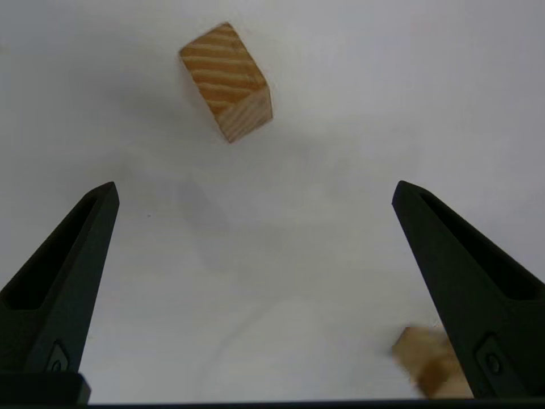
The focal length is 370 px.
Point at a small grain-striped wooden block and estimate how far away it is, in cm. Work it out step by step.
Pixel: (219, 63)
Edge pixels: (203, 35), (256, 128)
Span in the image = √((256 - 203)² + (128 - 35)²) = 107 px
Real span ≈ 4.6 cm
Depth = focal length · real span / span in the image = 370 · 4.6 / 107 = 15.9 cm
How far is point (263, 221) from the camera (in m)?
0.203
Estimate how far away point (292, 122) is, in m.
0.179
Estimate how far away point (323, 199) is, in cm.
20.5
